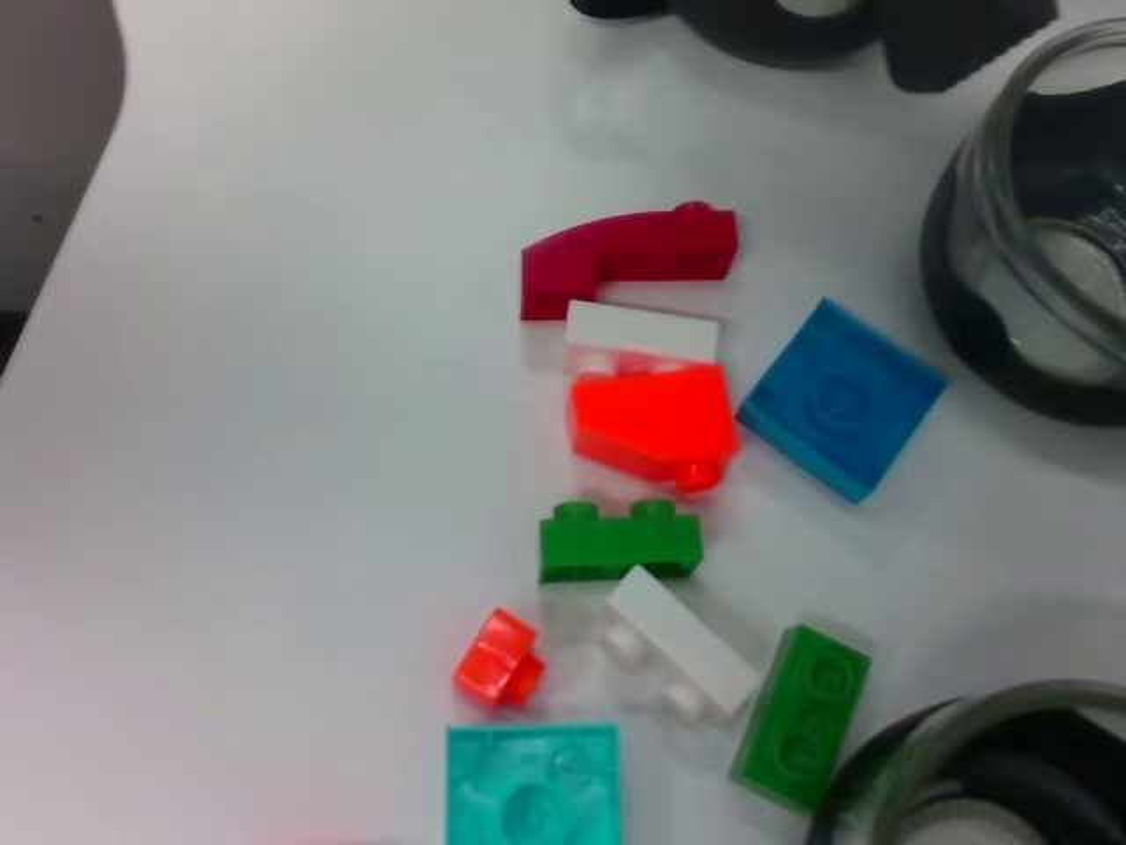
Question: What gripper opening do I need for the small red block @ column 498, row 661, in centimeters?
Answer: Approximately 1.4 centimeters.

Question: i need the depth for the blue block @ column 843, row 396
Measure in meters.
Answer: Roughly 0.223 meters from the viewpoint.

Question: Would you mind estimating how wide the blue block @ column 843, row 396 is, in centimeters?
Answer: The blue block @ column 843, row 396: about 3.1 centimeters.

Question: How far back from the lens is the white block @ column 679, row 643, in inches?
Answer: 7.8 inches or so.

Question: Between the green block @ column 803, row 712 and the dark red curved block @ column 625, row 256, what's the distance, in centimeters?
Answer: Somewhere around 9.9 centimeters.

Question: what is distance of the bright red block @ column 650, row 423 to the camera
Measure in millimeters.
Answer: 213 millimeters or so.

